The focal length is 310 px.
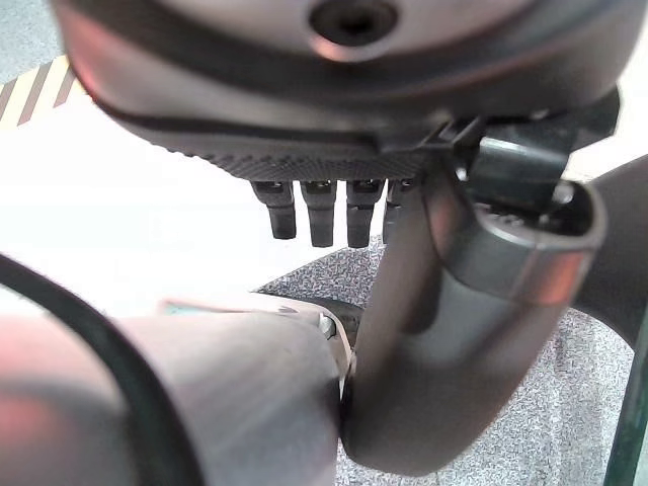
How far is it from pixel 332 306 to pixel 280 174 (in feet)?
1.36

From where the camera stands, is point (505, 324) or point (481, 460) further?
point (481, 460)

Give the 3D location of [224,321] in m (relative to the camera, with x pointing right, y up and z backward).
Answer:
(-0.034, -0.019, -0.091)

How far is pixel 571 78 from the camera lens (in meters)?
0.05

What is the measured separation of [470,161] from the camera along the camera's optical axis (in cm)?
5.4

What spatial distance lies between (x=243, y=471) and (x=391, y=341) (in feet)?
0.13

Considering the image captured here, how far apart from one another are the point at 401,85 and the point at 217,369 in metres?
0.07

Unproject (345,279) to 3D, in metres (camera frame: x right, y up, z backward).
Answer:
(0.011, -0.040, -0.514)

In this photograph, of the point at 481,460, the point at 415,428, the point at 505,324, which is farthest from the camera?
the point at 481,460

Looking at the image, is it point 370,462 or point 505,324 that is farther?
point 370,462

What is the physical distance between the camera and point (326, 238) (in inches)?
7.96

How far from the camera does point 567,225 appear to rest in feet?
0.18

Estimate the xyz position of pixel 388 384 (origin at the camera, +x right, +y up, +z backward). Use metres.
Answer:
(0.012, -0.030, -0.073)

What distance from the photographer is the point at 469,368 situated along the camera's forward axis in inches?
2.42

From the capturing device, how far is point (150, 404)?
61 millimetres

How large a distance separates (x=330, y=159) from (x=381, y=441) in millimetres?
77

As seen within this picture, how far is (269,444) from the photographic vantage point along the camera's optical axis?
0.07 m

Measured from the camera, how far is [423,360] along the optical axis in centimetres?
6.4

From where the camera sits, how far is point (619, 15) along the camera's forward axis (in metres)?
0.04

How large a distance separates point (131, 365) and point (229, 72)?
60 millimetres

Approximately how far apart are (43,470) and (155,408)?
0.058 ft

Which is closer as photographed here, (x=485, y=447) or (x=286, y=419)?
(x=286, y=419)

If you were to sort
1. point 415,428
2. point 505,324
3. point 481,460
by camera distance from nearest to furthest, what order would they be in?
1. point 505,324
2. point 415,428
3. point 481,460
